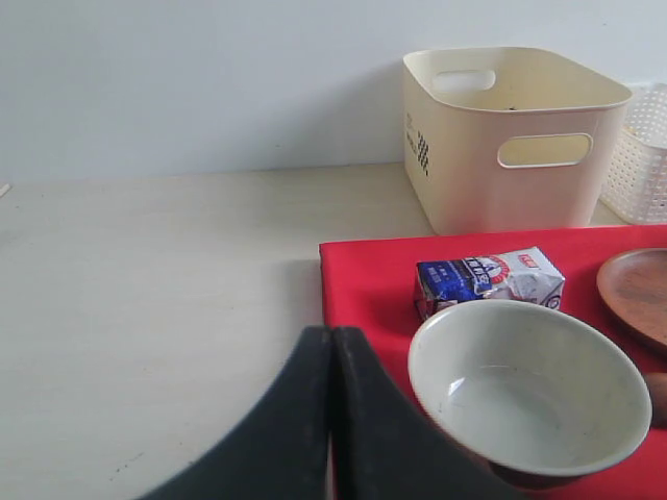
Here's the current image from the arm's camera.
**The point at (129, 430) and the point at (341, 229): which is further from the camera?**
the point at (341, 229)

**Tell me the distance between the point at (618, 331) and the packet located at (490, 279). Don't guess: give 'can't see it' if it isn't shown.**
11.1 cm

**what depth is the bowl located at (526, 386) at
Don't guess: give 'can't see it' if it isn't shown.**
32.6 cm

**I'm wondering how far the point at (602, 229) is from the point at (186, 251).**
39.9 cm

